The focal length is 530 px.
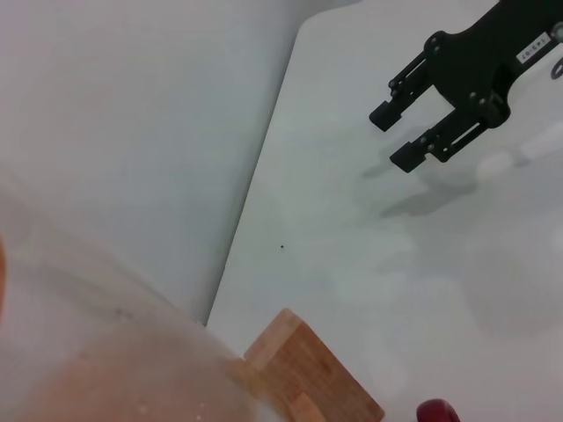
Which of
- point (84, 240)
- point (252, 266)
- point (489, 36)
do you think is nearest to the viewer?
point (489, 36)

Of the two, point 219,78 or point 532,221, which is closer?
point 532,221

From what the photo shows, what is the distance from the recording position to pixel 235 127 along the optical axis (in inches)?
21.89

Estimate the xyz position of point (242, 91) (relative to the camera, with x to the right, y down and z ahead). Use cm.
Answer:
(-3.6, -13.0, 57.4)

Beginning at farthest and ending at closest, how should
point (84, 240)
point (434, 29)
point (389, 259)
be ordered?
point (434, 29), point (389, 259), point (84, 240)

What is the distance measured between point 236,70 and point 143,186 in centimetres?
19.8

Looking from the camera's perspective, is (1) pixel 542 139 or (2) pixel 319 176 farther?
(2) pixel 319 176

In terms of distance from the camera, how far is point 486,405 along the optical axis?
0.334 metres

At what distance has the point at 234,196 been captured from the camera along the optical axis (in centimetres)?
54.2

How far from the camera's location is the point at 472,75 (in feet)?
1.073

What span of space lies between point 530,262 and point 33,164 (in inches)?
13.31

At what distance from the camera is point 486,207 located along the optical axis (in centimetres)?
41.5

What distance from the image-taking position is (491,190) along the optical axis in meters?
0.422

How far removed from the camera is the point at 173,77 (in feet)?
1.563

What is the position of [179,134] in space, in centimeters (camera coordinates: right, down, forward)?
(-8.5, -7.0, 47.5)

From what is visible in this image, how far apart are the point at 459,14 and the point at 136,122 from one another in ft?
1.160

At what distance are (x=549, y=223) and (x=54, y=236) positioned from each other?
0.337 m

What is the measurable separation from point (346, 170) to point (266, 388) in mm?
286

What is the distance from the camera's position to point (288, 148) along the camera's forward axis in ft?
1.829

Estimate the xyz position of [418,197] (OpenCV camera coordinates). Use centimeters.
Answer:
(11.9, -1.3, 44.8)

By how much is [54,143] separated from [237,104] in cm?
24.0

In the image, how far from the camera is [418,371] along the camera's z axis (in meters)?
0.365
